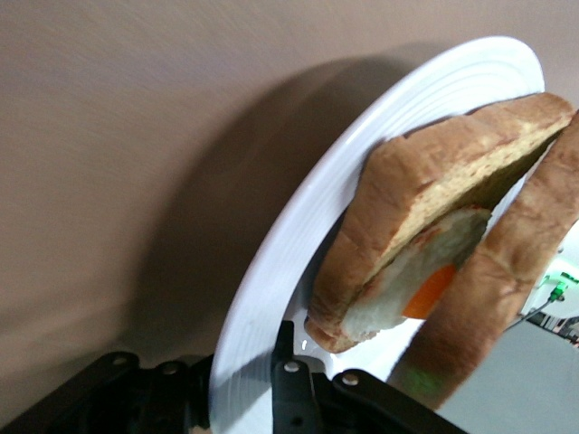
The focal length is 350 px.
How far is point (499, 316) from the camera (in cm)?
12.5
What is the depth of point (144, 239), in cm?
11.1
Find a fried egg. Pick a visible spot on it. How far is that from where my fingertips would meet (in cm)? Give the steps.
Where the fingertips would meet: pixel (270, 353), depth ≈ 16.4 cm
Fried egg: pixel (432, 283), depth ≈ 15.5 cm
Ahead = object depth - fingertip depth = 15.5 - 16.4 = -0.9 cm
Right of the fingertips ≈ 7.2 cm
Down from the fingertips ≈ -3.5 cm
Total distance = √(ahead² + right² + down²) = √((-0.9)² + 7.2² + (-3.5)²) = 8.1 cm
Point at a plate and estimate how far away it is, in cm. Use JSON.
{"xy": [299, 226], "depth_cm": 9.6}
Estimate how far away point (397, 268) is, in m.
0.130
